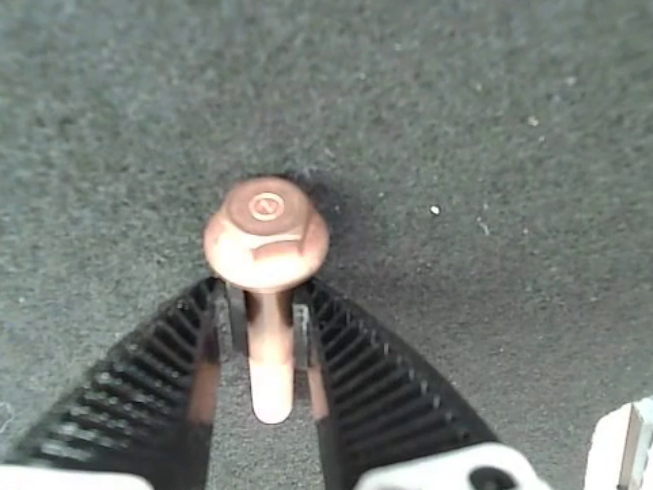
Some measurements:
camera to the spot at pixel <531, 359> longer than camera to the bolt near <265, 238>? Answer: yes
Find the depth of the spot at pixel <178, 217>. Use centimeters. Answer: 12.5 cm
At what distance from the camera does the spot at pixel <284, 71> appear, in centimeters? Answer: 10.1 cm
